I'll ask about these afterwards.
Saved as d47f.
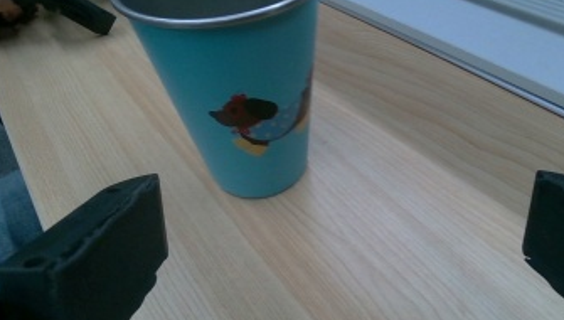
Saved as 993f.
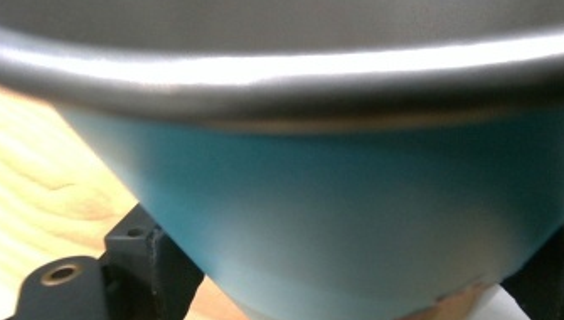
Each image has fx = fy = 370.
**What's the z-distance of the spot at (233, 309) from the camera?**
Roughly 17.9cm.

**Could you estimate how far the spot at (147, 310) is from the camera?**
Roughly 7.4cm.

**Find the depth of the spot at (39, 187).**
Roughly 26.3cm.

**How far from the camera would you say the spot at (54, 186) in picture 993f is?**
Roughly 26.1cm.

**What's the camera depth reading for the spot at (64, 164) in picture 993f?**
Roughly 27.6cm.

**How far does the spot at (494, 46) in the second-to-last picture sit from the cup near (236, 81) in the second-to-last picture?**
Roughly 22.5cm.

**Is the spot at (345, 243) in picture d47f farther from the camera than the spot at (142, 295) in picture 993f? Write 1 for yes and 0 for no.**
1

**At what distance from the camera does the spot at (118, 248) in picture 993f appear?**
Roughly 7.1cm.

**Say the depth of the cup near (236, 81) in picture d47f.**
Roughly 14.6cm.

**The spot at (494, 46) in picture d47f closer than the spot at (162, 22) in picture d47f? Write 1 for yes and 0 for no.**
0

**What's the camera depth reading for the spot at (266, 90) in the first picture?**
Roughly 15.3cm.

